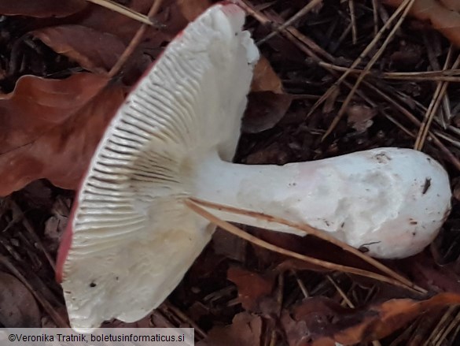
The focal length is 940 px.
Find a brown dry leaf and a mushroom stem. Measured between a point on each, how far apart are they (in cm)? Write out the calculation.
Brown dry leaf: pixel (83, 46), depth ~ 24.2 cm
Mushroom stem: pixel (340, 198), depth ~ 22.1 cm
Gap across the image ~ 7.5 cm
Depth gap = 24.2 - 22.1 = 2.1 cm
Distance = sqrt(gap across the image**2 + depth gap**2) = sqrt(7.5**2 + 2.1**2) = 7.8 cm
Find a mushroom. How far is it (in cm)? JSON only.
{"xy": [198, 164], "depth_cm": 22.1}
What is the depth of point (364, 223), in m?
0.221
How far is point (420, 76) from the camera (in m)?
0.247
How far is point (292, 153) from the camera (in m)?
0.251
